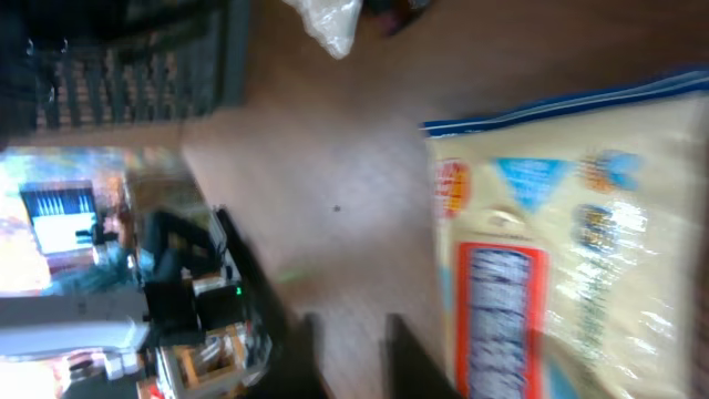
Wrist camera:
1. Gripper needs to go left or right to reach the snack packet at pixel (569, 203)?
right
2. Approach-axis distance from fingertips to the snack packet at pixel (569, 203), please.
roughly 3.6 in
